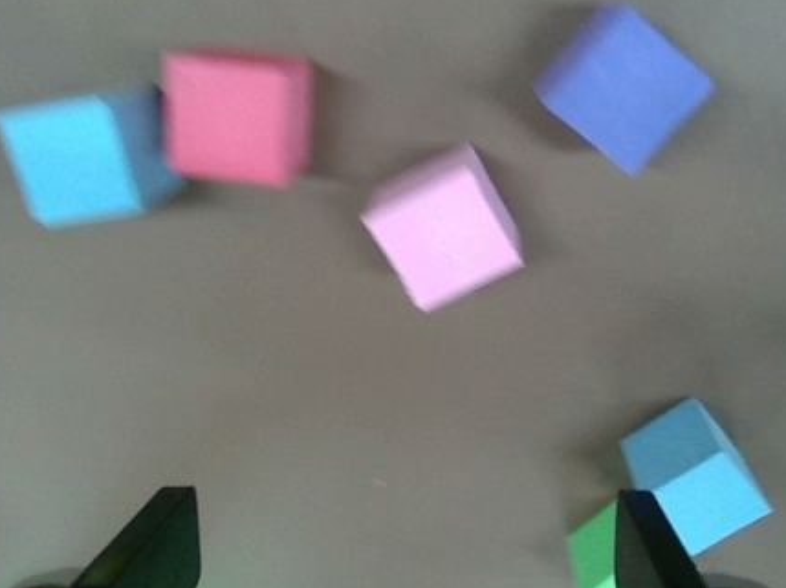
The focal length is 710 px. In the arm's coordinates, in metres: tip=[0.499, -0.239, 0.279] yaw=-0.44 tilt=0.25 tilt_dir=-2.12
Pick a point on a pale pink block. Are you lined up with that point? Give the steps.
Pale pink block: at (438, 220)
Where the gripper would land: (442, 234)
Gap right in the image ≈ -0.002 m
Gap up in the image ≈ 0.008 m
Image right, in the arm's axes = (cos(yaw), sin(yaw)) = (cos(-0.44), sin(-0.44)) = (0.905, -0.426)
Image up, in the arm's axes = (-sin(yaw), cos(yaw)) = (0.426, 0.905)
Move = gap right * image right + gap up * image up = -0.002 * (0.905, -0.426) + 0.008 * (0.426, 0.905) = (0.002, 0.008) m
Goal = tip + move = (0.499, -0.239) + (0.002, 0.008) = (0.501, -0.231) m
Length of the move = sqrt(0.002^2 + 0.008^2) = 0.008 m
Lined up (within 0.02 m)? 0.008 < 0.02, so yes
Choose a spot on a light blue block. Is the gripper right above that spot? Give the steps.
Light blue block: at (684, 458)
Where the gripper would land: (442, 234)
Gap right in the image ≈ 0.147 m
Gap up in the image ≈ -0.155 m
Image right, in the arm's axes = (cos(yaw), sin(yaw)) = (cos(-0.44), sin(-0.44)) = (0.905, -0.426)
Image up, in the arm's axes = (-sin(yaw), cos(yaw)) = (0.426, 0.905)
Move = gap right * image right + gap up * image up = 0.147 * (0.905, -0.426) + (-0.155) * (0.426, 0.905) = (0.067, -0.203) m
Goal = tip + move = (0.499, -0.239) + (0.067, -0.203) = (0.566, -0.442) m
Length of the move = sqrt(0.067^2 + (-0.203)^2) = 0.214 m
Lined up (within 0.02 m)? 0.214 >= 0.02, so no
